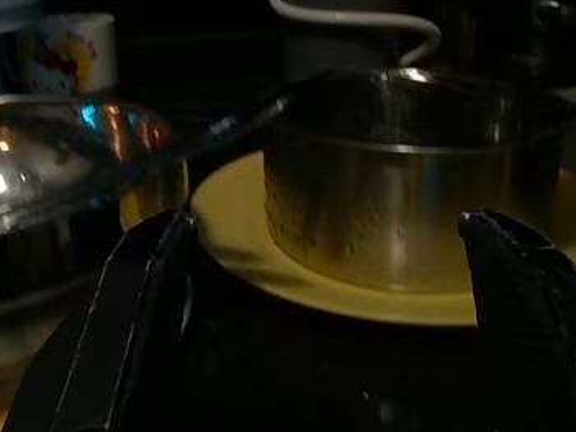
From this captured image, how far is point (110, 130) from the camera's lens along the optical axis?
0.295 m

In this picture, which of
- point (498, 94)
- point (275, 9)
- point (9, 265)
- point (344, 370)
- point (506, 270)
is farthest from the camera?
point (275, 9)

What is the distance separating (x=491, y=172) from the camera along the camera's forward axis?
0.268m

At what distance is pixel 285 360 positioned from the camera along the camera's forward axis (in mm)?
252

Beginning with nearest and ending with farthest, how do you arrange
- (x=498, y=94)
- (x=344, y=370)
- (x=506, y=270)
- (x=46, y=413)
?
(x=46, y=413) < (x=506, y=270) < (x=344, y=370) < (x=498, y=94)

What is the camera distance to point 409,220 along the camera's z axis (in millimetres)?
274

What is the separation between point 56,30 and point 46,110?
232mm

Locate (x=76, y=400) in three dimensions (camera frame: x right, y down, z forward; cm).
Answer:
(-2.2, 1.9, 7.0)

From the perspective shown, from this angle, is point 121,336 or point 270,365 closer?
point 121,336

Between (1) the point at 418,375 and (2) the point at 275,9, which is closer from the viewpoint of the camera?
(1) the point at 418,375

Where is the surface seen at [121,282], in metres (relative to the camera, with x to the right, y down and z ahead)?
(-0.021, 0.008, 0.084)

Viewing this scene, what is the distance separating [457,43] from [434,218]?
423 mm

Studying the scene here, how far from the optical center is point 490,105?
13.50 inches

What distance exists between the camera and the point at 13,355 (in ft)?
0.749

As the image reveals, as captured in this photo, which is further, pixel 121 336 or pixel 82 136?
pixel 82 136

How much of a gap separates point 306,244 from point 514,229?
8.18 inches

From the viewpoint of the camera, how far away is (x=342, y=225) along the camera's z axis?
286mm

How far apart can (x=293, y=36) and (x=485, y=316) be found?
50.5 centimetres

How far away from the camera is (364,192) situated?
0.904ft

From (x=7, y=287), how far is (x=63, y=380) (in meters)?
0.149

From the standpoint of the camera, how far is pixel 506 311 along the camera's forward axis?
93mm

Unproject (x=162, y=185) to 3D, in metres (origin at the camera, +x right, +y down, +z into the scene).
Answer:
(-0.046, -0.011, 0.243)

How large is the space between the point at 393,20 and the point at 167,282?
0.503 meters
